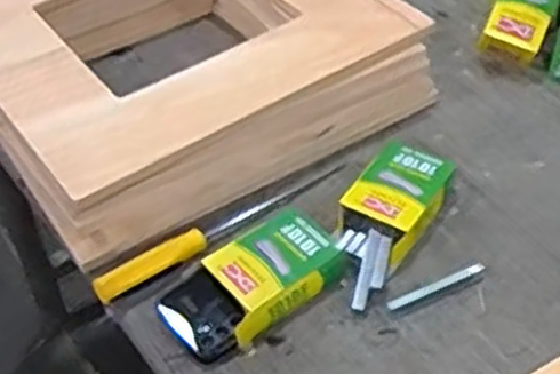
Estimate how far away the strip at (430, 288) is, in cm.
80.3
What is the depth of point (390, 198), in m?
0.844
